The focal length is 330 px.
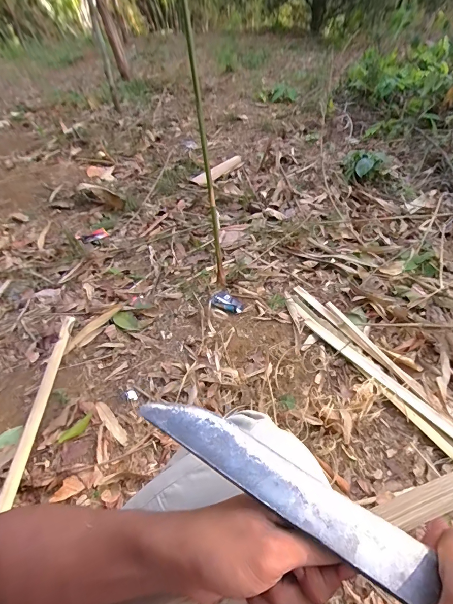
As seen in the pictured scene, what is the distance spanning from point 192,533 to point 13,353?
0.856 meters

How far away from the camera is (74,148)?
2.243 metres

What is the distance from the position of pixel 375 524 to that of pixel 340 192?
1.511 meters

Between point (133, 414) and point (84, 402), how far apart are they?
0.120 meters

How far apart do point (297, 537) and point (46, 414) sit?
716 mm

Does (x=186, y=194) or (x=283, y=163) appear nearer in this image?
(x=186, y=194)

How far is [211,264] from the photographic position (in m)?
1.160

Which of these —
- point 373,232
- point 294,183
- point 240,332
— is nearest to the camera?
point 240,332

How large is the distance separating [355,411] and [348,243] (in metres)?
0.721

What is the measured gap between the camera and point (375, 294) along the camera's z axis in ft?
3.267

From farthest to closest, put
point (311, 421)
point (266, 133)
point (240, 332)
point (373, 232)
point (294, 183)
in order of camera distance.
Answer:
point (266, 133), point (294, 183), point (373, 232), point (240, 332), point (311, 421)

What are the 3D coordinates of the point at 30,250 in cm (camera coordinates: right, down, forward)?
(-77.7, -20.3, 130.5)

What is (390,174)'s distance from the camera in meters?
1.603

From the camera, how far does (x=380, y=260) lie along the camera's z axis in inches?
44.27

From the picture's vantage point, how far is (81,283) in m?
1.113

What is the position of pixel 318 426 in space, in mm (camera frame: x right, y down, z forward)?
(197, 267, 703)

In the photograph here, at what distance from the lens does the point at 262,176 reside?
1.661 metres

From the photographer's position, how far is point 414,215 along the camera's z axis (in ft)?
4.280

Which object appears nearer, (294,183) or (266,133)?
(294,183)

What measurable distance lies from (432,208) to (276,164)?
30.88 inches

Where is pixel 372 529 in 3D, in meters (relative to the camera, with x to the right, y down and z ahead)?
(0.092, 0.143, 0.207)

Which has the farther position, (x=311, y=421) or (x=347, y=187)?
(x=347, y=187)

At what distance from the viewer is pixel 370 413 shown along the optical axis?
736 millimetres
